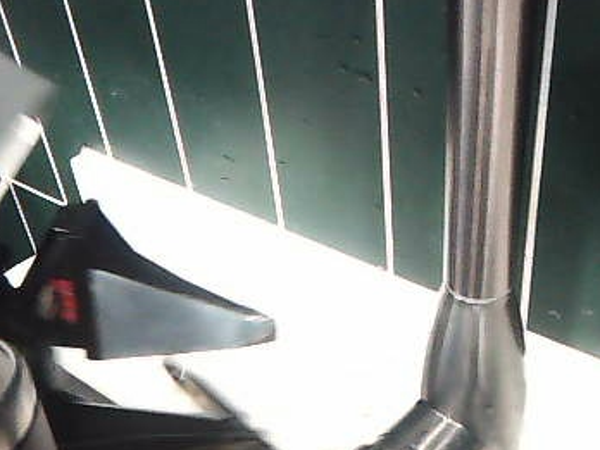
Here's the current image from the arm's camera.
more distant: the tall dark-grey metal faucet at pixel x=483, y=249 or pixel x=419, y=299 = Pixel x=419, y=299
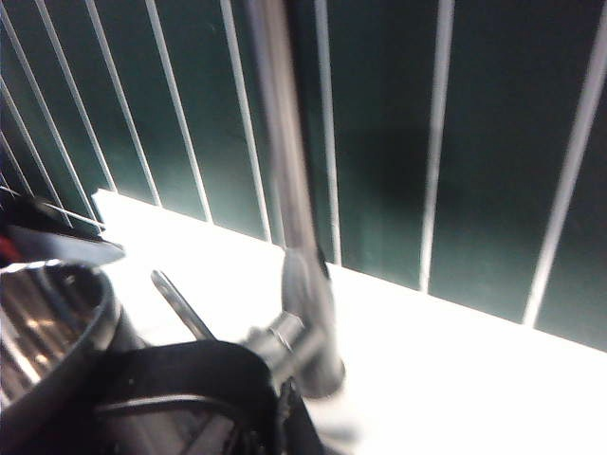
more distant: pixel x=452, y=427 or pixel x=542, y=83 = Pixel x=452, y=427
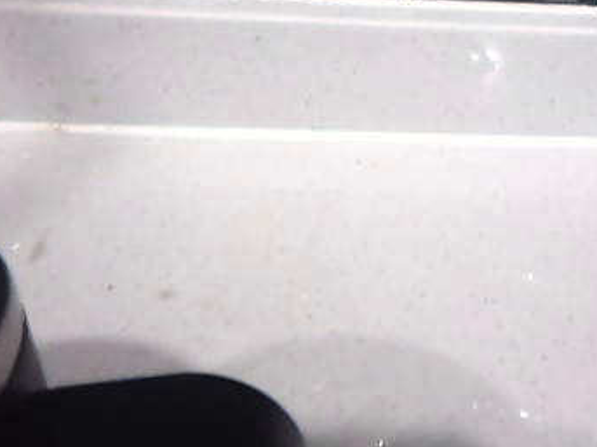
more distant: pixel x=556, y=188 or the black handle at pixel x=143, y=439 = Pixel x=556, y=188
